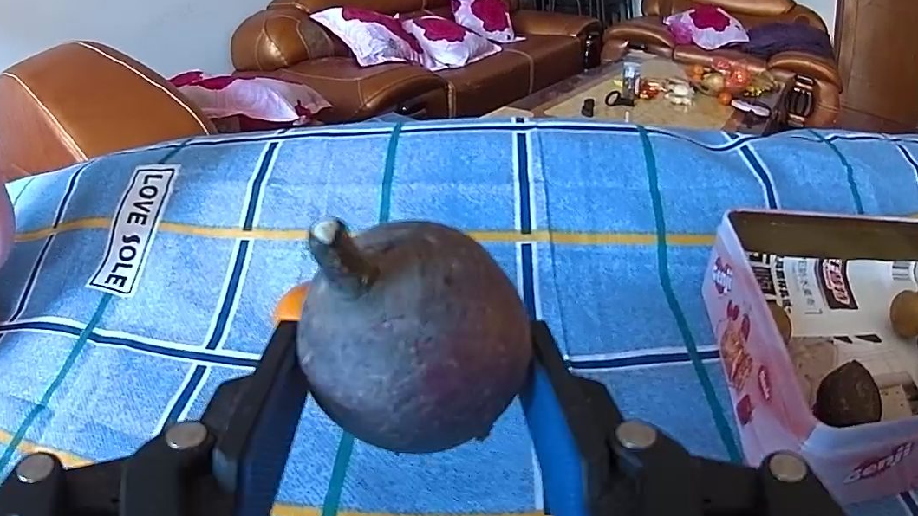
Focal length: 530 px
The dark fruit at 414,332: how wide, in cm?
4.4 cm.
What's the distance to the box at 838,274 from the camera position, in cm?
23.2 cm.
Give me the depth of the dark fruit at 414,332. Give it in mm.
88 mm.
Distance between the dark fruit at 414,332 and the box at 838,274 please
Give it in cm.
28.8 cm.
